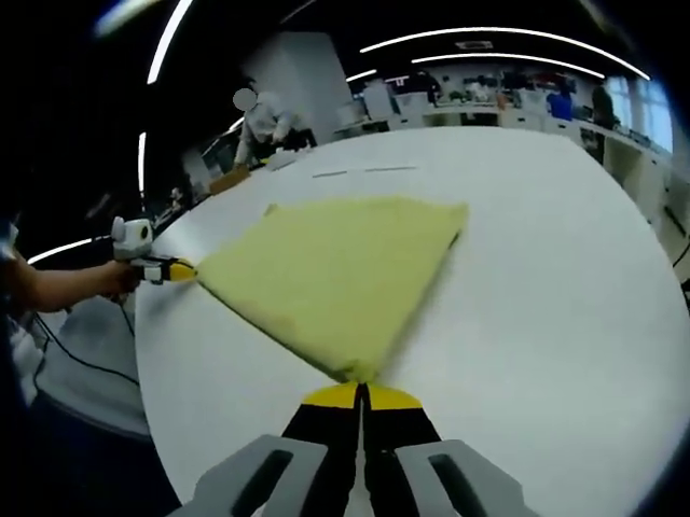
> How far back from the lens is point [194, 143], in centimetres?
353.3 cm.
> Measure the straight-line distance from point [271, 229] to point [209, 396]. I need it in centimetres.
27.8 cm.
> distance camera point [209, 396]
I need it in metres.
0.146 m.
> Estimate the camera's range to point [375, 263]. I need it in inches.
8.0 in.
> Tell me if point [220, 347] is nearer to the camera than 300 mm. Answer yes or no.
Yes.
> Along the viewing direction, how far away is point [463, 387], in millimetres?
110 mm.
